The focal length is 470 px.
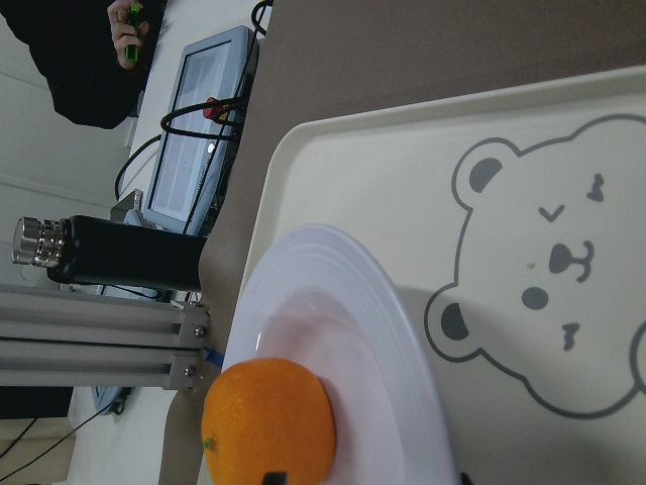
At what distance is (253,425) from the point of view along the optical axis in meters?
0.187

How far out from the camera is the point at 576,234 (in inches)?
7.06

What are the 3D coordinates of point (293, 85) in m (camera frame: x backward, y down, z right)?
(-0.359, -0.120, -0.023)

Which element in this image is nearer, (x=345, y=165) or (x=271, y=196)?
(x=345, y=165)

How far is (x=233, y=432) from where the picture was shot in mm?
186

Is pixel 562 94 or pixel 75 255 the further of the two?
pixel 75 255

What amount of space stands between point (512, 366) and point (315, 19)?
0.938 ft

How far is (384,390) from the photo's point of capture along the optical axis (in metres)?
0.186

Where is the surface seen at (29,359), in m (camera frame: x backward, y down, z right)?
(-0.302, 0.077, -0.191)

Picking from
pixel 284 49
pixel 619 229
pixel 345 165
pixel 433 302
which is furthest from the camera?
pixel 284 49

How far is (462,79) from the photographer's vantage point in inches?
9.33

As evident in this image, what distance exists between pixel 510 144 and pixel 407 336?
11.8 cm

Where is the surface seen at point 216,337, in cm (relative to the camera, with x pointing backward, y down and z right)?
(-36.9, 7.7, -8.4)

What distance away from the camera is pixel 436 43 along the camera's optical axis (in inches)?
10.03

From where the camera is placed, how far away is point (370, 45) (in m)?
0.297

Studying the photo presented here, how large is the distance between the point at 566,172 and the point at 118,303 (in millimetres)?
301

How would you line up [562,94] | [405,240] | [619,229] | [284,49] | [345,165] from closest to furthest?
[619,229] → [562,94] → [405,240] → [345,165] → [284,49]

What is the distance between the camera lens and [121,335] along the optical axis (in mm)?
341

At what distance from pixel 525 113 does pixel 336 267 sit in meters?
0.110

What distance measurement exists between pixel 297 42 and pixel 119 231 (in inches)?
8.63

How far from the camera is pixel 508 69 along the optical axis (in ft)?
0.715

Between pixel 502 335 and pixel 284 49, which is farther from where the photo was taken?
pixel 284 49

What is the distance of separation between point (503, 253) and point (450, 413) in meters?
0.074
